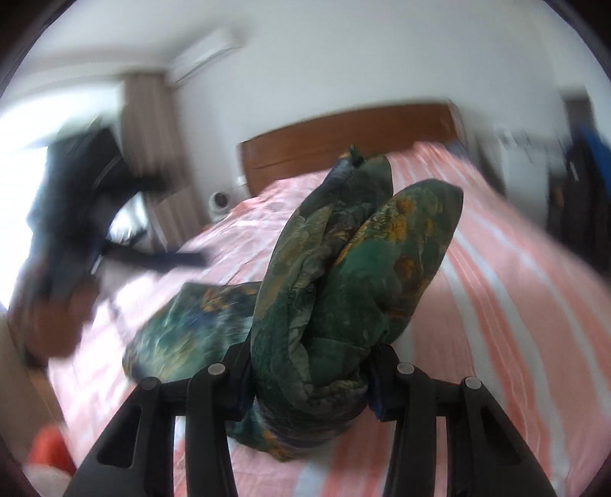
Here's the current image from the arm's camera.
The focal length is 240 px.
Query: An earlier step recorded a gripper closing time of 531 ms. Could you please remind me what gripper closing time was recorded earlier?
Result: The recorded gripper closing time was 531 ms.
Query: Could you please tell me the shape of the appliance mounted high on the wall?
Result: It is a long, rectangular box shape.
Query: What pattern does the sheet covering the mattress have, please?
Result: Pink, orange and white stripes
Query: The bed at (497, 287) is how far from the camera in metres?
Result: 0.31 m
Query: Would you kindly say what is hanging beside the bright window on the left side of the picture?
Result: It is a curtain.
